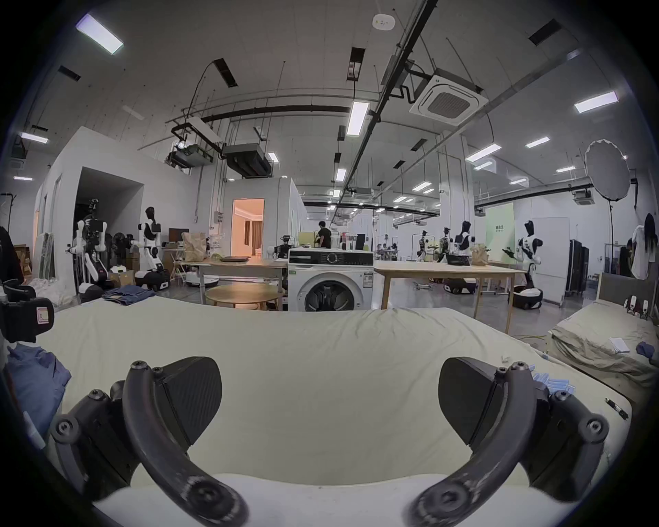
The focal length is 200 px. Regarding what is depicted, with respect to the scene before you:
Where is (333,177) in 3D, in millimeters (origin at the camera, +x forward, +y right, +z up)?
(8773, 212, 4106)

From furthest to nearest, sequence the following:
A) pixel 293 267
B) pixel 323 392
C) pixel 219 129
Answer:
pixel 219 129
pixel 293 267
pixel 323 392

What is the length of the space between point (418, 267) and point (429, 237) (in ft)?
19.693

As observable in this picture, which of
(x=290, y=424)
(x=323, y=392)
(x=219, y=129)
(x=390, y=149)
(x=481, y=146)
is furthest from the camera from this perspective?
(x=390, y=149)

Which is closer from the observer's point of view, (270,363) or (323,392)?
(323,392)

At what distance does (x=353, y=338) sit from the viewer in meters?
0.611

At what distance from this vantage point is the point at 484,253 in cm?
185.0

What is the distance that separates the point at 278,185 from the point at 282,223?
131.0cm

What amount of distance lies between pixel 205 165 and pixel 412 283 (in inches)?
281.41

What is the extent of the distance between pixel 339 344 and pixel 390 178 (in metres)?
10.057

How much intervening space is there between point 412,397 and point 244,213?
7437 millimetres

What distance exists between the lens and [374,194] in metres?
8.676

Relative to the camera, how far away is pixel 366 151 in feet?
25.026

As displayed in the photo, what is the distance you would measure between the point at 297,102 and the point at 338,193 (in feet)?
16.014

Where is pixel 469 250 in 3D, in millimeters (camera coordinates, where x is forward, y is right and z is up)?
(3444, 2960, 283)

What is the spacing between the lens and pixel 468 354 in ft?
1.481

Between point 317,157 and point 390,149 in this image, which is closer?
point 390,149

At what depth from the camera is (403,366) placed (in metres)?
0.439

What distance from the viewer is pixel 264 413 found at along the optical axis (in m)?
0.276

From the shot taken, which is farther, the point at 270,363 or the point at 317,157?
the point at 317,157

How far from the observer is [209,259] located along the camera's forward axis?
145.9cm

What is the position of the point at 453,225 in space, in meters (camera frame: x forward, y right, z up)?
(5.463, 4.043, 1.229)

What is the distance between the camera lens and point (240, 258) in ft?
5.341
